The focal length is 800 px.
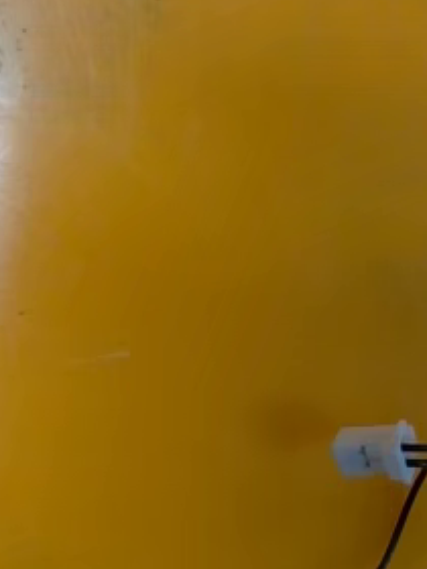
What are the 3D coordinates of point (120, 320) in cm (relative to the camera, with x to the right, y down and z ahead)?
(-1.1, 0.4, 9.5)

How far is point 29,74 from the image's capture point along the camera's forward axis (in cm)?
9.0

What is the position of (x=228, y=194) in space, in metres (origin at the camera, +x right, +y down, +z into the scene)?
(0.002, -0.010, 0.095)

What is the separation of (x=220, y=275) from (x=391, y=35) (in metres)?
0.033

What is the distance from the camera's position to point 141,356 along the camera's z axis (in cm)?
9.6

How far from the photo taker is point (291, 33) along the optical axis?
0.094 m

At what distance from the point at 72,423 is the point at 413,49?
0.058m

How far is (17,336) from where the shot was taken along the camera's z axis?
0.093 metres

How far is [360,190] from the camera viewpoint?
0.319 ft

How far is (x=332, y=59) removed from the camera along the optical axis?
0.311 ft

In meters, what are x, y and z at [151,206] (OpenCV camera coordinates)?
(-0.007, -0.009, 0.094)

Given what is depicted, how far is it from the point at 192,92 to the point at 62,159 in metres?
0.016

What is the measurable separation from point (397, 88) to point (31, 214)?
0.044 m

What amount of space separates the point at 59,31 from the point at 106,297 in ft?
0.099

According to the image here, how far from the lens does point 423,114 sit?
0.097 m

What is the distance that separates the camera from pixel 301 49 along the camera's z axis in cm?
9.4

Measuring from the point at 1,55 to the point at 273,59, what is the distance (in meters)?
0.030

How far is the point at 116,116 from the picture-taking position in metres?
0.092
